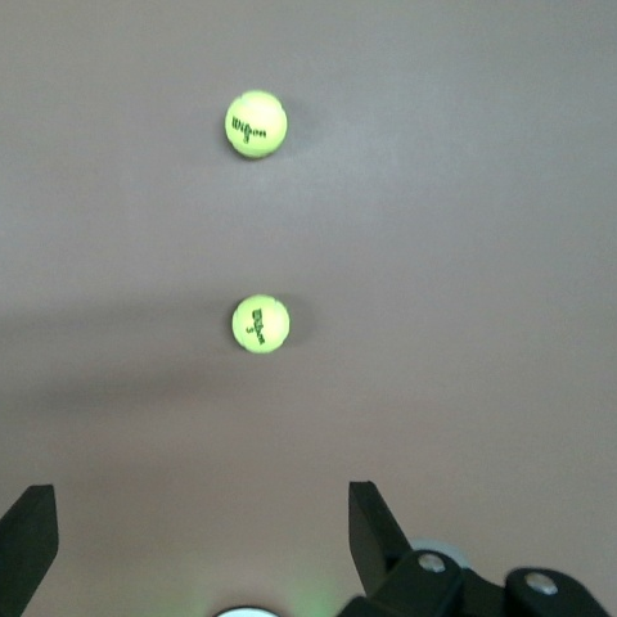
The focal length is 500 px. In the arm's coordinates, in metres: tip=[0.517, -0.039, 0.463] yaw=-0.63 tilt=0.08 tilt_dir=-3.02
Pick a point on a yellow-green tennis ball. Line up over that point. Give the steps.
Yellow-green tennis ball: at (260, 318)
Going straight down, the gripper lands at: (246, 293)
Error right in the image ≈ 0.017 m
Error up in the image ≈ -0.021 m
Image right, in the arm's axes = (cos(yaw), sin(yaw)) = (cos(-0.63), sin(-0.63)) = (0.808, -0.589)
Image up, in the arm's axes = (-sin(yaw), cos(yaw)) = (0.589, 0.808)
Move = error right × image right + error up × image up = 0.017 × (0.808, -0.589) + (-0.021) × (0.589, 0.808) = (0.001, -0.027) m
Goal = tip + move = (0.517, -0.039) + (0.001, -0.027) = (0.518, -0.066) m
Length of the move = √(0.001² + (-0.027)²) = 0.027 m
Already lined up (within 0.02 m)? 0.027 ≥ 0.02, so no
